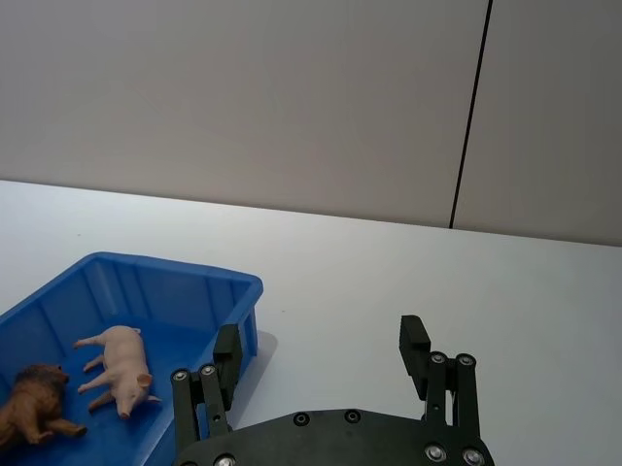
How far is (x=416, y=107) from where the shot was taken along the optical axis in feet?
1.55

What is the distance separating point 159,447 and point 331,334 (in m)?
0.19

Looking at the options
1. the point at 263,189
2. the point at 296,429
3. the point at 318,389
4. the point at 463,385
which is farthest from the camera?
the point at 263,189

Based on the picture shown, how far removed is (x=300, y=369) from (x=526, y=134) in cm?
37.5

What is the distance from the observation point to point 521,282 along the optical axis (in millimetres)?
429

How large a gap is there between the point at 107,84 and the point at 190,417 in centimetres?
58.9

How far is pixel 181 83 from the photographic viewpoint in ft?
1.79

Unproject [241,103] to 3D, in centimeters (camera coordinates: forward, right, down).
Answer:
(53.6, -9.6, -18.2)

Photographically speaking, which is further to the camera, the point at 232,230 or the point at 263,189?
the point at 263,189

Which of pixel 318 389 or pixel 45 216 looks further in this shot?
pixel 45 216

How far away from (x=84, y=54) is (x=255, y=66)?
26.9cm

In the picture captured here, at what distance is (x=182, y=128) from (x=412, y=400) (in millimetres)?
488

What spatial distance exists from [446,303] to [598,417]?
152mm

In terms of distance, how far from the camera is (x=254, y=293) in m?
0.31

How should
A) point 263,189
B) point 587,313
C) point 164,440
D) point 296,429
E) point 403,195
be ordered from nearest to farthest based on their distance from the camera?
1. point 296,429
2. point 164,440
3. point 587,313
4. point 403,195
5. point 263,189

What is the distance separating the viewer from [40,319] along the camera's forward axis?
0.31m

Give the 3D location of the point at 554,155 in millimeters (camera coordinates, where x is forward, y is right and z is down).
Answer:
(455, 293, -93)

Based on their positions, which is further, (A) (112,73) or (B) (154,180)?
(B) (154,180)

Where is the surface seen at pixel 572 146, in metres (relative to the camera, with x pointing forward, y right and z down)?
(0.444, 0.308, -0.102)

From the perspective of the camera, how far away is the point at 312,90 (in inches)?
19.67

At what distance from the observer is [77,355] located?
13.44 inches

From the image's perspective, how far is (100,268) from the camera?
1.186 ft

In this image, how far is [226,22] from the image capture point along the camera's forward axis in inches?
19.22
